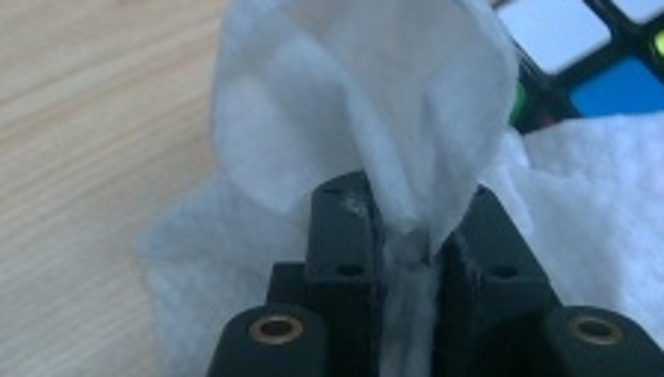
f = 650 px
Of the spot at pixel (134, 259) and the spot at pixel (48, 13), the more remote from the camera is the spot at pixel (48, 13).
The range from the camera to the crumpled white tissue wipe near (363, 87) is 89 mm.
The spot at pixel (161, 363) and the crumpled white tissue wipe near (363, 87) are 77 mm apart.
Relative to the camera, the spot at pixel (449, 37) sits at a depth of 81 mm.
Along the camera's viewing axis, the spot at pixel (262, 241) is 112 mm out.
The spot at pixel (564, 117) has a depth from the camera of 93 mm.
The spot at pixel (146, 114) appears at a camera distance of 162 mm.
